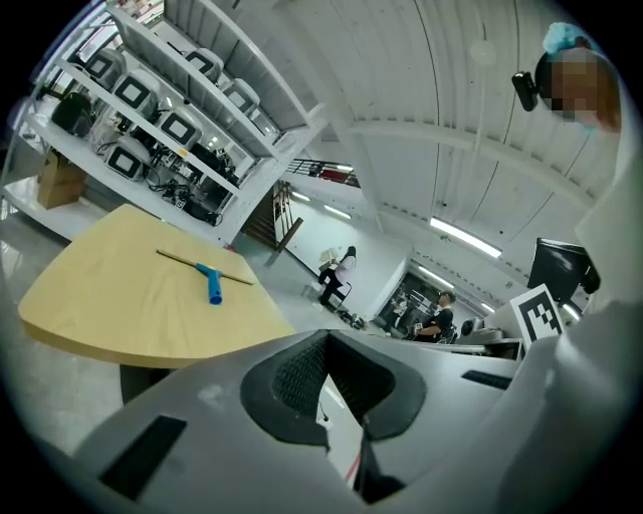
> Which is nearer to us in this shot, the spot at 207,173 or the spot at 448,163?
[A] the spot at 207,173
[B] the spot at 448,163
A
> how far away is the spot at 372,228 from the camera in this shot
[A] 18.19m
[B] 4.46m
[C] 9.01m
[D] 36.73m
B
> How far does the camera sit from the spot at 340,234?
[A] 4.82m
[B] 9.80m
A
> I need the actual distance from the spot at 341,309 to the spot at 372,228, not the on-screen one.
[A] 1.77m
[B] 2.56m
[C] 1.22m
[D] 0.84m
B
